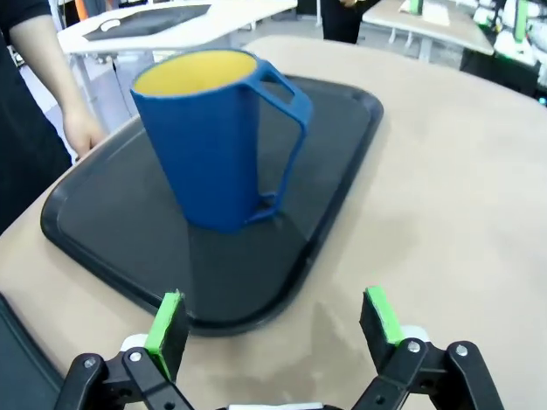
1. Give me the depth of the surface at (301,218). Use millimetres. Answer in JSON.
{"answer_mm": 243}
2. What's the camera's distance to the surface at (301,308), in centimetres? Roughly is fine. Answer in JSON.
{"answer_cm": 19}
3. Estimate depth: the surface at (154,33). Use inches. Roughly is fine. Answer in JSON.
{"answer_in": 29}
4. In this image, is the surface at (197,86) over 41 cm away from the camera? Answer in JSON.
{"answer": false}
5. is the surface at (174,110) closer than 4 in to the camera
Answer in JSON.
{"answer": false}
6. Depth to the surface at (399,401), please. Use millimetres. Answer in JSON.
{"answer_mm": 66}
